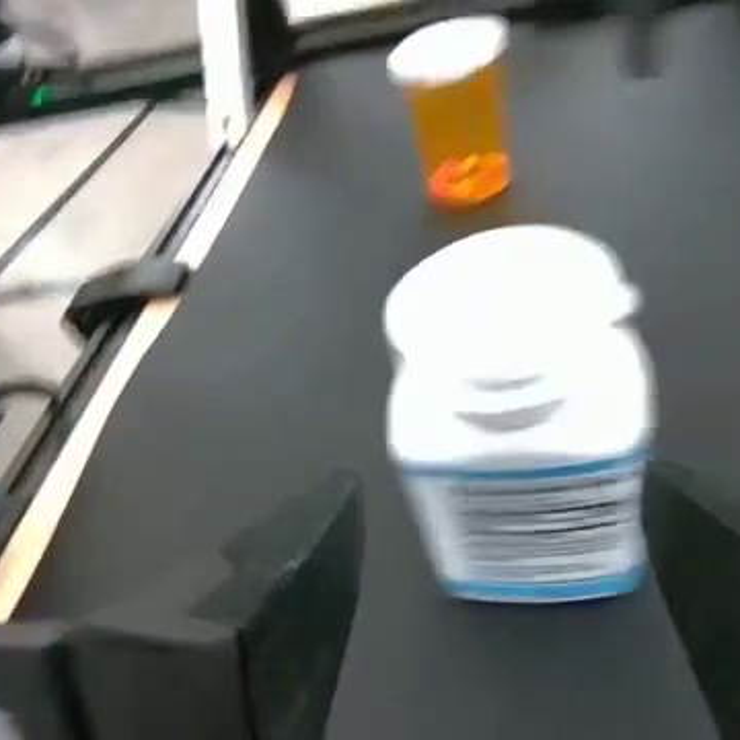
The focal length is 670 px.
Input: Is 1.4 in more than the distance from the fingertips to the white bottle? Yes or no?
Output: Yes
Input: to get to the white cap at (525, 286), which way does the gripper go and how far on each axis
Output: 0.2 in to the right, 1.1 in up, 1.0 in forward
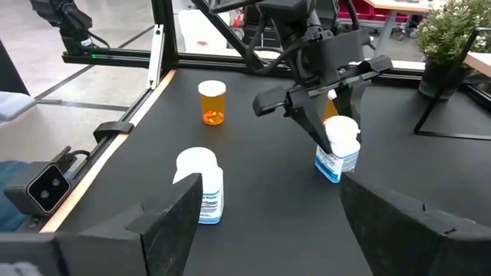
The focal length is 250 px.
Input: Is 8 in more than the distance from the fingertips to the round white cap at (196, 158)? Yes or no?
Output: Yes
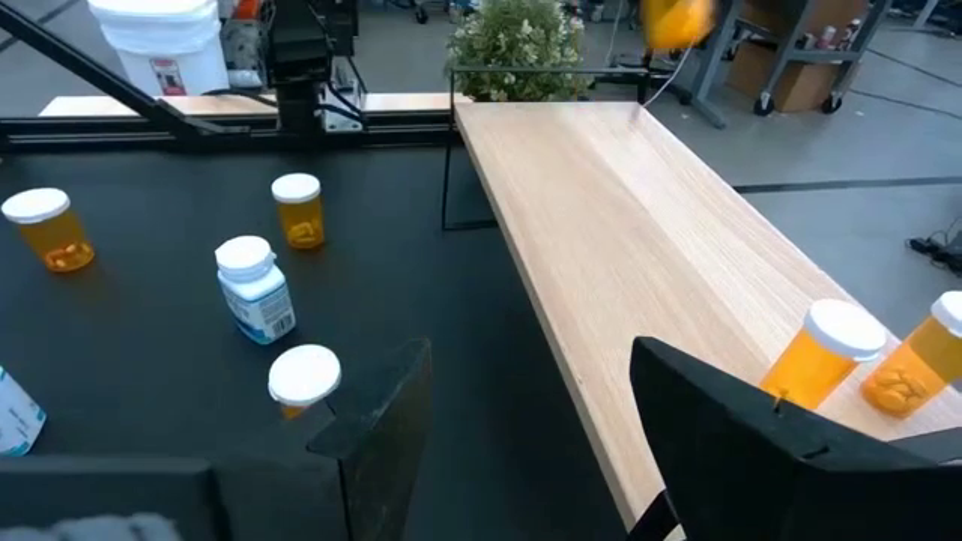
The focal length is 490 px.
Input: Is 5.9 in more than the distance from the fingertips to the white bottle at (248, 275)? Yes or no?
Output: No
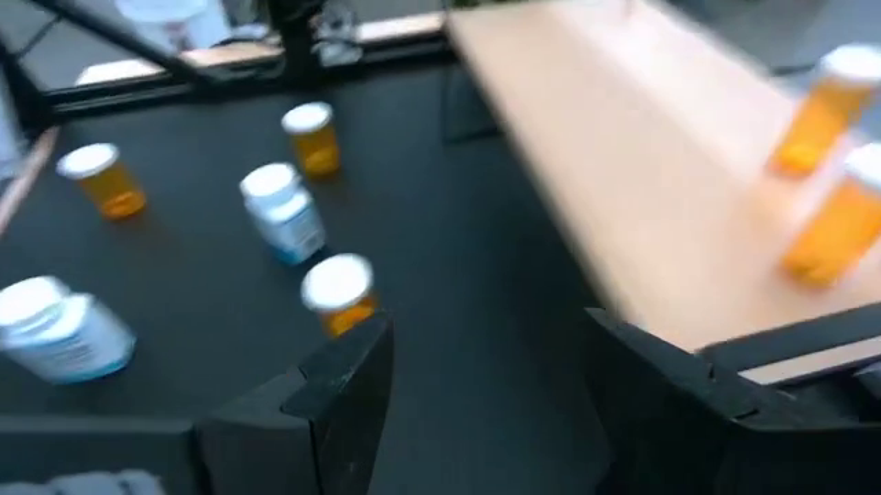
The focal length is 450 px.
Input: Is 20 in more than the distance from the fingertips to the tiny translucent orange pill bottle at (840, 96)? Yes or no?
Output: Yes
